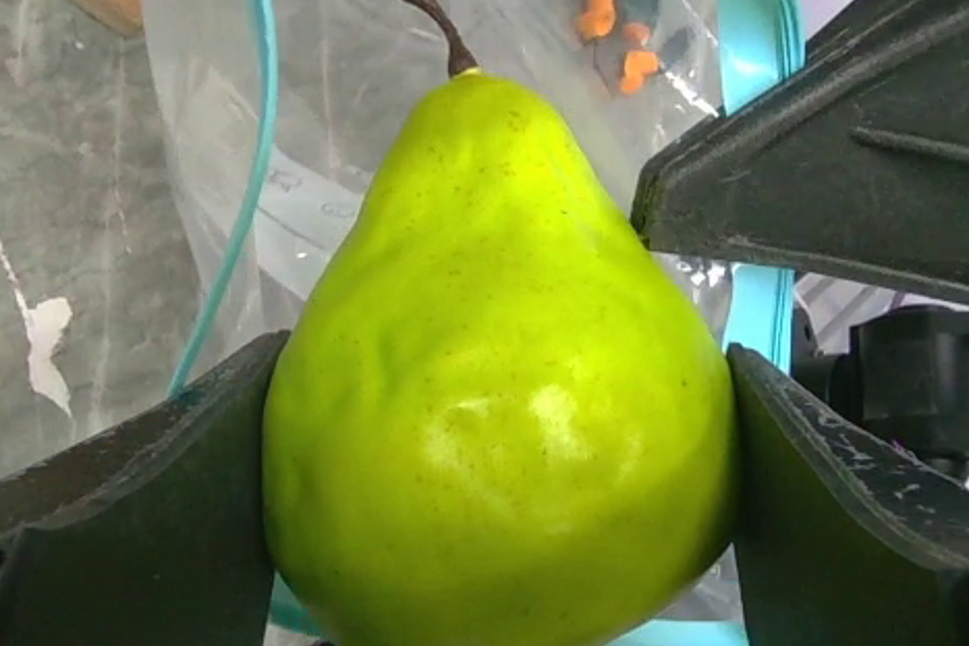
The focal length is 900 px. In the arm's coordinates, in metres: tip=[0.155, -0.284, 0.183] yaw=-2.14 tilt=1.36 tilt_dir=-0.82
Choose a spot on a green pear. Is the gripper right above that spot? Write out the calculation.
Green pear: at (499, 418)
Spot straight below the gripper: (78, 447)
Gap right in the image ≈ -0.034 m (measured in the arm's xy plane; from this camera angle, the point appears right of the landing spot)
Gap up in the image ≈ -0.017 m (measured in the arm's xy plane; from this camera angle, the point appears above the landing spot)
Image right, in the arm's axes = (cos(yaw), sin(yaw)) = (cos(-2.14), sin(-2.14)) = (-0.539, -0.842)
Image up, in the arm's axes = (-sin(yaw), cos(yaw)) = (0.842, -0.539)
Move = gap right × image right + gap up × image up = -0.034 × (-0.539, -0.842) + (-0.017) × (0.842, -0.539) = (0.004, 0.038) m
Goal = tip + move = (0.155, -0.284) + (0.004, 0.038) = (0.159, -0.246) m
Length of the move = √(0.004² + 0.038²) = 0.038 m
Lined up (within 0.02 m)? 0.038 ≥ 0.02, so no
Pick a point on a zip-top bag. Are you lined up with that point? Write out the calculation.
Zip-top bag: at (322, 63)
Spot straight below the gripper: (78, 447)
Gap right in the image ≈ 0.058 m
Gap up in the image ≈ 0.151 m
Image right, in the arm's axes = (cos(yaw), sin(yaw)) = (cos(-2.14), sin(-2.14)) = (-0.539, -0.842)
Image up, in the arm's axes = (-sin(yaw), cos(yaw)) = (0.842, -0.539)
Move = gap right × image right + gap up × image up = 0.058 × (-0.539, -0.842) + 0.151 × (0.842, -0.539) = (0.096, -0.130) m
Goal = tip + move = (0.155, -0.284) + (0.096, -0.130) = (0.251, -0.414) m
Length of the move = √(0.096² + (-0.130)²) = 0.162 m
Lined up (within 0.02 m)? 0.162 ≥ 0.02, so no
